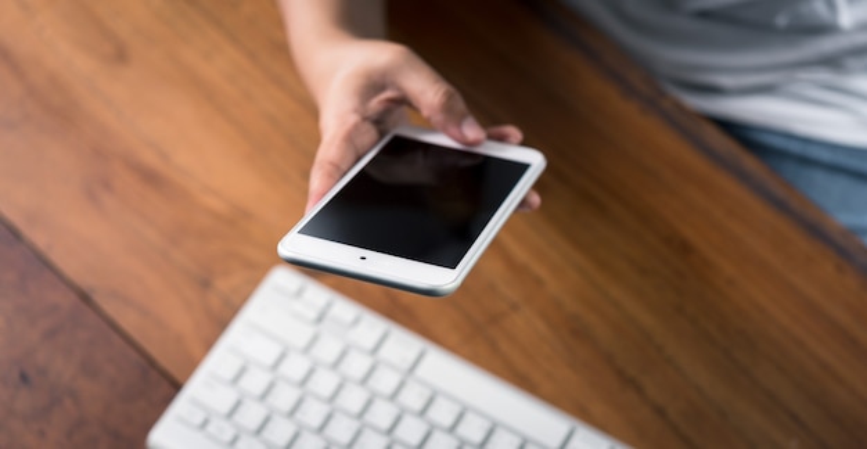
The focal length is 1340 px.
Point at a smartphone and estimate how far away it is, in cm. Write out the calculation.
Location: (416, 212)
Edges: (285, 259), (543, 162)
Size in the image = √((543 - 285)² + (259 - 162)²) = 276 px
Physical size ≈ 10.8 cm
Distance = focal length · physical size / size in the image = 1340 · 10.8 / 276 = 52.4 cm
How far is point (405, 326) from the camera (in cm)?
57.7
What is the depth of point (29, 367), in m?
0.57
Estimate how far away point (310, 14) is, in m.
0.63
